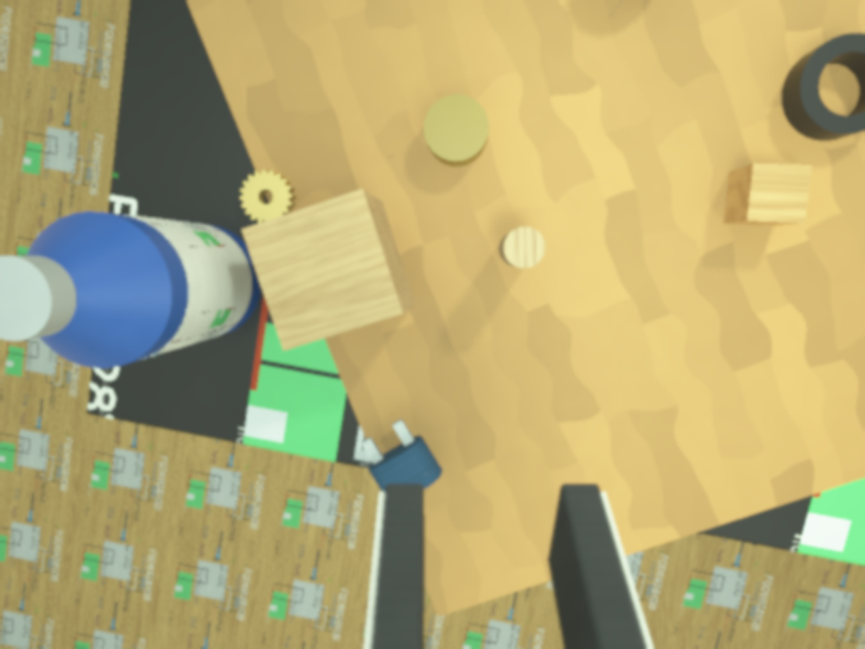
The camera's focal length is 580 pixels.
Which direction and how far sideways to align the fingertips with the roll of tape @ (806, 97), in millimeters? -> It's 185 mm to the right.
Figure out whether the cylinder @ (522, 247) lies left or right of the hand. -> Right for the cylinder @ (522, 247).
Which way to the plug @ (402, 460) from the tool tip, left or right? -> The answer is left.
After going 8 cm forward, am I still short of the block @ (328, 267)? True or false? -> true
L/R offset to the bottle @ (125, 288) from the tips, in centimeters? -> 13.4 cm to the left or so.
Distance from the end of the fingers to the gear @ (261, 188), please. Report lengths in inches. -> approx 11.1 in
